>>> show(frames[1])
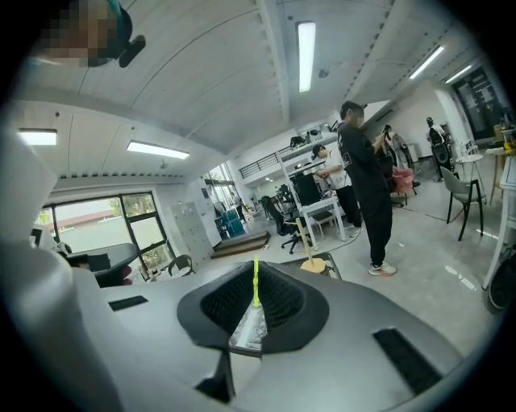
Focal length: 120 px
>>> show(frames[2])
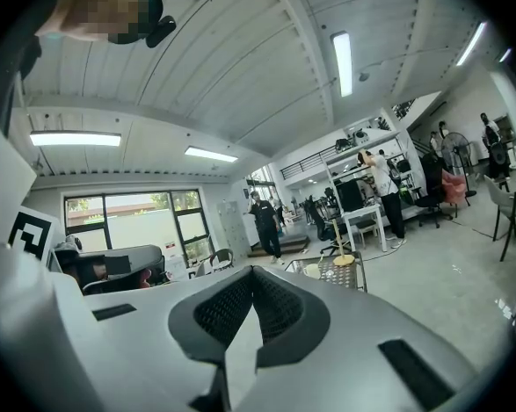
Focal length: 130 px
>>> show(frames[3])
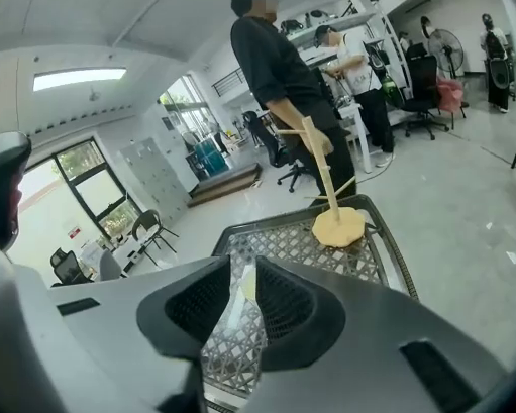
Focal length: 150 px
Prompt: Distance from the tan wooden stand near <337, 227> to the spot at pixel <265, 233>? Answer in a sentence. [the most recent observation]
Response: The Euclidean distance from the spot at pixel <265, 233> to the tan wooden stand near <337, 227> measures 0.9 feet.

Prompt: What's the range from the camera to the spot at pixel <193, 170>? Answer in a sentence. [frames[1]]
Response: The spot at pixel <193, 170> appears at a camera distance of 12.3 feet.

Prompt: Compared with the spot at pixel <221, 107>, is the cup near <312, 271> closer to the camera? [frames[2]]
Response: Yes

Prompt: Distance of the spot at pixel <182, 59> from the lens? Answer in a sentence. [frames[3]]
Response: The camera sees the spot at pixel <182, 59> at a depth of 5.9 feet.

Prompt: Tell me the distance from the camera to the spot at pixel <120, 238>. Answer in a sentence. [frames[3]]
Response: The estimated depth of the spot at pixel <120, 238> from the camera is 7.2 feet.

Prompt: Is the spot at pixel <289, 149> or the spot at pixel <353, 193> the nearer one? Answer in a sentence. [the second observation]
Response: Of the spot at pixel <289, 149> and the spot at pixel <353, 193>, the one in front from the camera's view is the spot at pixel <353, 193>.

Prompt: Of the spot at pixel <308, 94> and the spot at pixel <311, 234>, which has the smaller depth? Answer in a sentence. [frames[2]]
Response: Of the spot at pixel <308, 94> and the spot at pixel <311, 234>, the lower depth value goes to the spot at pixel <308, 94>.

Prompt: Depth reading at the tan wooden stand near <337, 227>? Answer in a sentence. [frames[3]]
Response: Seen from the camera, the tan wooden stand near <337, 227> lies at a depth of 1.4 feet.

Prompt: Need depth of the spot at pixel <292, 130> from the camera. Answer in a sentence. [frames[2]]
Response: The range from the camera to the spot at pixel <292, 130> is 9.6 feet.

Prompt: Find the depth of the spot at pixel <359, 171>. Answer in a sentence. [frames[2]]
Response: The spot at pixel <359, 171> sits 7.4 feet from the camera.

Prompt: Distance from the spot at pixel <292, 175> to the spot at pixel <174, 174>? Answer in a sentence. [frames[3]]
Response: Between the spot at pixel <174, 174> and the spot at pixel <292, 175>, the distance is 8.4 feet.

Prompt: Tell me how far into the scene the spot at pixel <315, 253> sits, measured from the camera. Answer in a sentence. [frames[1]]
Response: The spot at pixel <315, 253> lies at roughly 5.8 feet from the camera.

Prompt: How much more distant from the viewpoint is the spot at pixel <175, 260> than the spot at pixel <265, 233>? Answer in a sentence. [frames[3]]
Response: The front-to-back separation from the spot at pixel <265, 233> back to the spot at pixel <175, 260> is 4.1 feet.

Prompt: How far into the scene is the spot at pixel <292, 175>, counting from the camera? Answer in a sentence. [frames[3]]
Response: The spot at pixel <292, 175> sits 7.4 feet from the camera.

